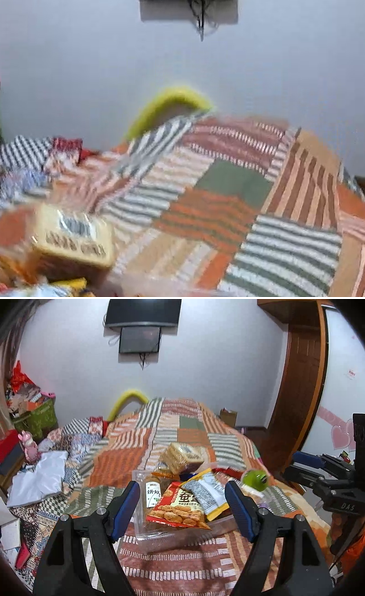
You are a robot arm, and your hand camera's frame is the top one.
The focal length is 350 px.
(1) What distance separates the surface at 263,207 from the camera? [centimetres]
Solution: 49.1 centimeters
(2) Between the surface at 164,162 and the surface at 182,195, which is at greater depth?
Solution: The surface at 164,162
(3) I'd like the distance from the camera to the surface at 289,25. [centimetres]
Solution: 136.5 centimeters
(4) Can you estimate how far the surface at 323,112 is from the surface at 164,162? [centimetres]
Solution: 110.7 centimeters
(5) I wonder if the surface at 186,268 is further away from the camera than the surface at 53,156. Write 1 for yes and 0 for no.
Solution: 0
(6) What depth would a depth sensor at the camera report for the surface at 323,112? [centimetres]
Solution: 145.8 centimeters
